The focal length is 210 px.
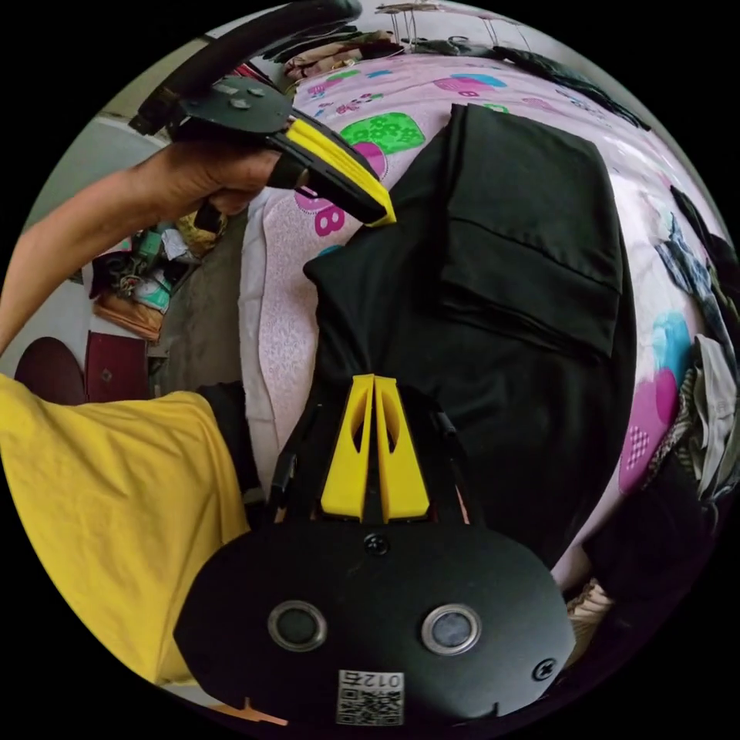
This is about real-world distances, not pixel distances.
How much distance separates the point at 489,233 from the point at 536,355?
0.110 meters

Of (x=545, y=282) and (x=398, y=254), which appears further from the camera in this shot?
(x=398, y=254)

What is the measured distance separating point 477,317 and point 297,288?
18.7 cm

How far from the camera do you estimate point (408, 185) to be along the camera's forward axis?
16.6cm

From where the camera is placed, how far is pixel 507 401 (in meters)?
0.156

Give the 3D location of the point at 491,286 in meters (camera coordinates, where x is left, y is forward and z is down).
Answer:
(-0.093, 0.142, -0.071)

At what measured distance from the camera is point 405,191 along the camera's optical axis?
0.549 feet

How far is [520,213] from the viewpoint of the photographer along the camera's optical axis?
0.134m

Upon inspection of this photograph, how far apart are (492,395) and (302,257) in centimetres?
24.7

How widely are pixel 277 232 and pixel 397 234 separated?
178 millimetres

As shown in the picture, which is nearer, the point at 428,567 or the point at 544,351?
the point at 428,567

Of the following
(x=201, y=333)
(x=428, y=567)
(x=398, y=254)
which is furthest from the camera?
(x=201, y=333)

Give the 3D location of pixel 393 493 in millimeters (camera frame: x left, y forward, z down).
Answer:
(-7, 62, 36)

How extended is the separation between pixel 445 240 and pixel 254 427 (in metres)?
0.288

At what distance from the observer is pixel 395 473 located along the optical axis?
6.8cm

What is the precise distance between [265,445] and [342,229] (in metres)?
0.271

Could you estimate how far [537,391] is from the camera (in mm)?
149

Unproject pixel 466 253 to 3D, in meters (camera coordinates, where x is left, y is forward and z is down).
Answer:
(-0.074, 0.141, -0.097)

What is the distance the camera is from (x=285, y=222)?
232mm

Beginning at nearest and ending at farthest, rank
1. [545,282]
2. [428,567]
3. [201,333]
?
1. [428,567]
2. [545,282]
3. [201,333]

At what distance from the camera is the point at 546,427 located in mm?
142

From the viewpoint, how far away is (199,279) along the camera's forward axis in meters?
1.605

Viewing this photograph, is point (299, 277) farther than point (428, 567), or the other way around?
point (299, 277)
